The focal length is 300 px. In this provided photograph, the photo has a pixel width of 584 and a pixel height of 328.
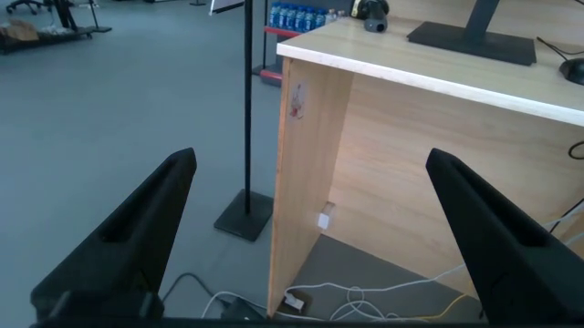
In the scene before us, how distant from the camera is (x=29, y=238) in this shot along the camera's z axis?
138.8 centimetres

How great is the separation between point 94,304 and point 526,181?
1043 millimetres

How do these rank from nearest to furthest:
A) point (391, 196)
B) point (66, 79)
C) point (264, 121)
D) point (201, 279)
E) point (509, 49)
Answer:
point (509, 49) → point (391, 196) → point (201, 279) → point (264, 121) → point (66, 79)

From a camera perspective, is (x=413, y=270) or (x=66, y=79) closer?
(x=413, y=270)

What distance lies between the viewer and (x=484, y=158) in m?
0.852

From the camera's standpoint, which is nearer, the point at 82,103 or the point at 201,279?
the point at 201,279

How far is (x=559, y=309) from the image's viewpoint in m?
0.067

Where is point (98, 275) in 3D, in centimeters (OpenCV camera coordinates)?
(-4.4, 2.4, 6.9)

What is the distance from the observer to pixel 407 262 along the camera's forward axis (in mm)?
1167

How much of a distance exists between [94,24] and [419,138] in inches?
176.54

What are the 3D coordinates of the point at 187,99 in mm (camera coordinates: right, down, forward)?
(-816, -573, 2402)

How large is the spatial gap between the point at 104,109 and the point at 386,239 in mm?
2235

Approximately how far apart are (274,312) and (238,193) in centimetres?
68.6

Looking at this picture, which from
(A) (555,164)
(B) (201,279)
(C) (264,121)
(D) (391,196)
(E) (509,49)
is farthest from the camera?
(C) (264,121)

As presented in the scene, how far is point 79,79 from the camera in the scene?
2.653 m

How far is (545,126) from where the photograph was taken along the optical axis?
74.9 cm

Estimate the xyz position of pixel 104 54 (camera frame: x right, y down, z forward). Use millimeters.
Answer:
(-1946, -1237, 3147)

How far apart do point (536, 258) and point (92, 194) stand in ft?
6.247

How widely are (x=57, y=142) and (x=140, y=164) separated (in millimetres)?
660

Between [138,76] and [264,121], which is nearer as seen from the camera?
[264,121]

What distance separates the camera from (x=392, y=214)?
1085 mm

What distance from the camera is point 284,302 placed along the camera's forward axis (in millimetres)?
1050

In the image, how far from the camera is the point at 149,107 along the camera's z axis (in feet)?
7.575
